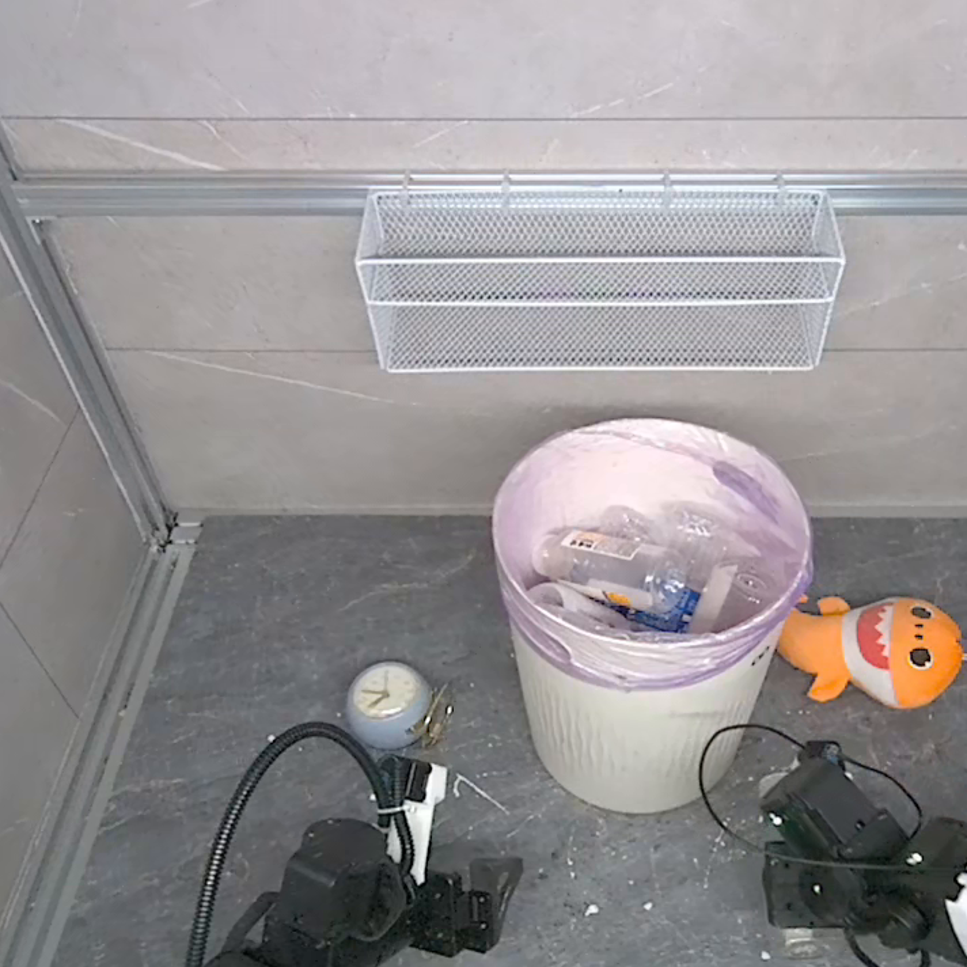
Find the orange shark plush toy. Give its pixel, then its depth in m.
(895, 653), 0.999 m
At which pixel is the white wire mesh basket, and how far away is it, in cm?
(501, 294), 95.2 cm
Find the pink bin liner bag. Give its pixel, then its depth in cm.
(633, 554), 84.9 cm
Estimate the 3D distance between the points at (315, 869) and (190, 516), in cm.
75.9
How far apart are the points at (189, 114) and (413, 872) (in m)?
0.694
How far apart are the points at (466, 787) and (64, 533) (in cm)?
51.9
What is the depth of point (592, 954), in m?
0.890
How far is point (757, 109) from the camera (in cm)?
88.4
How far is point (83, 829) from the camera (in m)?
0.989
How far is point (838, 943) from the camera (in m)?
0.894
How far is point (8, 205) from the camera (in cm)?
91.7
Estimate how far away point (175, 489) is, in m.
1.231
